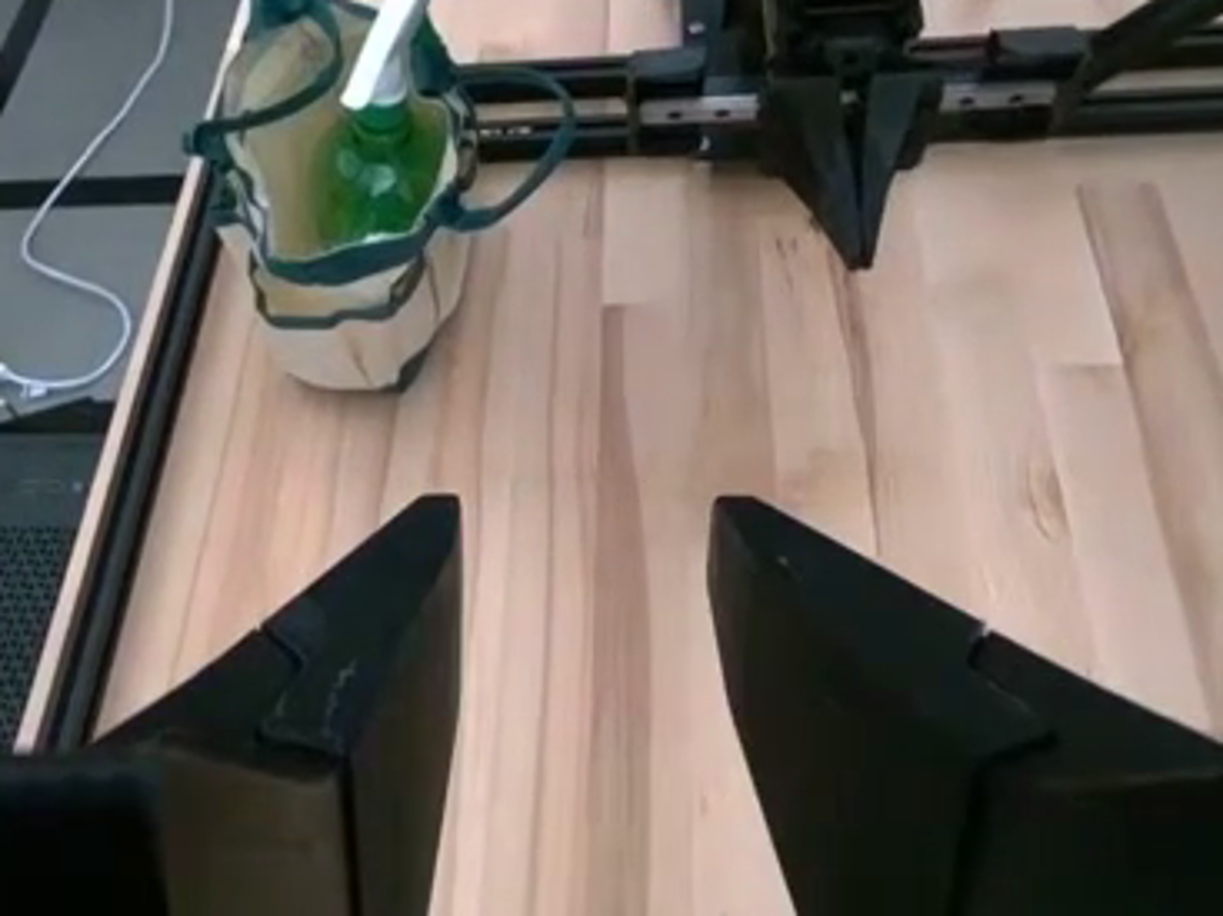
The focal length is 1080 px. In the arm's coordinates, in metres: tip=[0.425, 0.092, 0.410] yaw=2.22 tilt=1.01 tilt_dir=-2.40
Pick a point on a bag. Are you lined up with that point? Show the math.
Bag: at (358, 301)
Spot straight below the gripper: below the picture
Offset right in the picture ≈ -0.123 m
Offset up in the picture ≈ 0.294 m
Picture right, in the arm's axes = (cos(yaw), sin(yaw)) = (cos(2.22), sin(2.22)) = (-0.605, 0.797)
Picture up, in the arm's axes = (-sin(yaw), cos(yaw)) = (-0.797, -0.605)
Move = offset right × picture right + offset up × picture up = -0.123 × (-0.605, 0.797) + 0.294 × (-0.797, -0.605) = (-0.160, -0.276) m
Target = tip + move = (0.425, 0.092) + (-0.160, -0.276) = (0.265, -0.184) m
Length of the move = √((-0.160)² + (-0.276)²) = 0.319 m
Lined up (within 0.02 m)? 0.319 ≥ 0.02, so no
